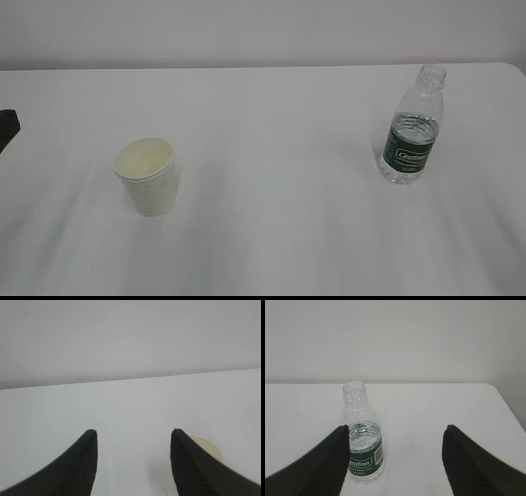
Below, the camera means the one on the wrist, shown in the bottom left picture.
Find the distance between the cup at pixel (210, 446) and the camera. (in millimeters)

277 millimeters

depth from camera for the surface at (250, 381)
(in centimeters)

59.8 centimeters

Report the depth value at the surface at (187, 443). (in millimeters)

97 millimeters

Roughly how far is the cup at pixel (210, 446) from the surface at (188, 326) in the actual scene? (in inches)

14.0 inches

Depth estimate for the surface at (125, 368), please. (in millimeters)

580 millimeters

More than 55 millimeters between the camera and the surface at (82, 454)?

Yes

